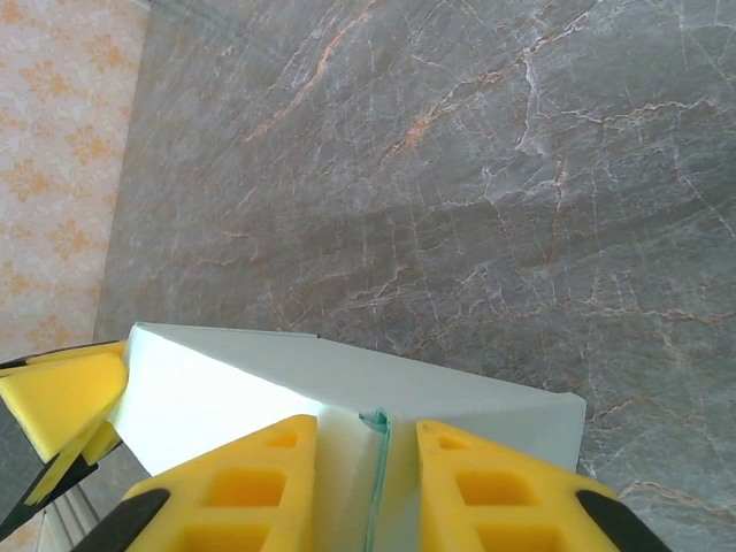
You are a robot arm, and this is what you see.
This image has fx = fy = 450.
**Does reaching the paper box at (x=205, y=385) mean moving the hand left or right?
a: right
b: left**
b

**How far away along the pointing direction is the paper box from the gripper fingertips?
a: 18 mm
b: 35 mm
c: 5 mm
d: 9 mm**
b

